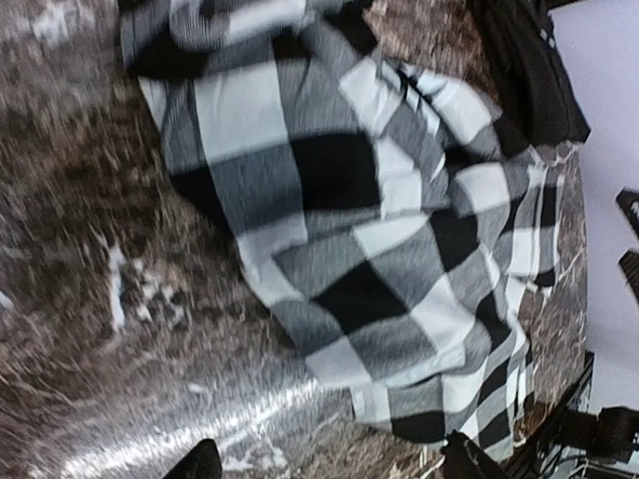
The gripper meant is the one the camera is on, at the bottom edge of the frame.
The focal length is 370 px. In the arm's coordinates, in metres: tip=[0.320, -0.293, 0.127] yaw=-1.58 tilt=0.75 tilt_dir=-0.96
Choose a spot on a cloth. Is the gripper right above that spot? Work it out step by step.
Cloth: pixel (367, 191)
Going straight down, the gripper lands at: (205, 365)
Error right in the image ≈ 0.063 m
Error up in the image ≈ 0.085 m
Image right, in the arm's axes = (cos(yaw), sin(yaw)) = (cos(-1.58), sin(-1.58)) = (-0.009, -1.000)
Image up, in the arm's axes = (-sin(yaw), cos(yaw)) = (1.000, -0.009)
Move = error right · image right + error up · image up = 0.063 · (-0.009, -1.000) + 0.085 · (1.000, -0.009) = (0.084, -0.064) m
New position = tip + move = (0.320, -0.293) + (0.084, -0.064) = (0.404, -0.357) m
Distance to move = √(0.084² + (-0.064)²) = 0.106 m
Lined up (within 0.02 m)? 0.106 ≥ 0.02, so no
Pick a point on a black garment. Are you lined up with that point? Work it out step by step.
Black garment: pixel (515, 27)
Going straight down, the gripper lands at: (205, 365)
Error right in the image ≈ 0.311 m
Error up in the image ≈ 0.306 m
Image right, in the arm's axes = (cos(yaw), sin(yaw)) = (cos(-1.58), sin(-1.58)) = (-0.009, -1.000)
Image up, in the arm's axes = (-sin(yaw), cos(yaw)) = (1.000, -0.009)
Move = error right · image right + error up · image up = 0.311 · (-0.009, -1.000) + 0.306 · (1.000, -0.009) = (0.303, -0.314) m
New position = tip + move = (0.320, -0.293) + (0.303, -0.314) = (0.623, -0.607) m
Distance to move = √(0.303² + (-0.314)²) = 0.436 m
Lined up (within 0.02 m)? 0.436 ≥ 0.02, so no
